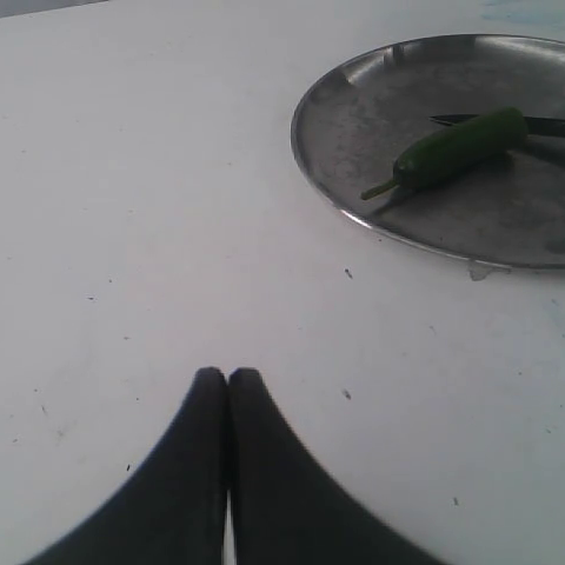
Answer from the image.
Tool tip moves 500 mm along its heading. Still short of the plate @ 363,217 afterwards? Reply YES or NO.
NO.
Should the hand be moved left or right to match up with the plate @ 363,217?
The plate @ 363,217? right.
